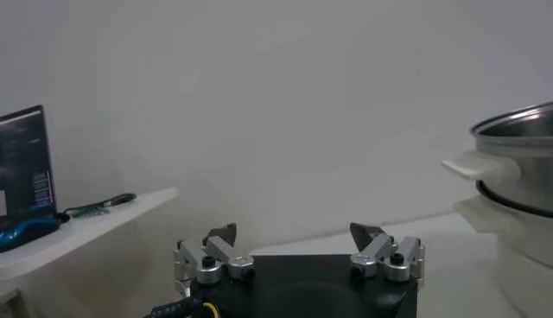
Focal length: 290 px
| camera distance difference the point at (267,169) vs the point at (528,117) | 30.9 centimetres |
| camera distance difference the point at (359,191) vs the point at (510,119) | 27.5 centimetres |
| front-most of the point at (481,40), the point at (157,42) | The point at (481,40) |
| the point at (297,128) distance to camera | 66.3 centimetres |
| distance from the point at (481,40) to the point at (297,128) | 40.9 centimetres |
| spatial distance the point at (528,117) to the point at (267,169) | 48.6 centimetres |
